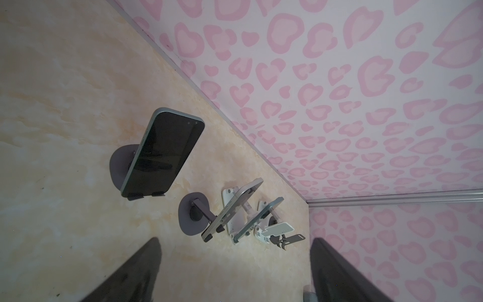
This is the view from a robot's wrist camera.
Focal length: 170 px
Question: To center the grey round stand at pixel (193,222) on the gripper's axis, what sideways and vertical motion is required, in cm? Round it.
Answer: Move the gripper 9 centimetres left and 21 centimetres down.

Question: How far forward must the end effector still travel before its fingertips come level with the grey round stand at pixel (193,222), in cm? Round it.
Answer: That'd be 20 centimetres.

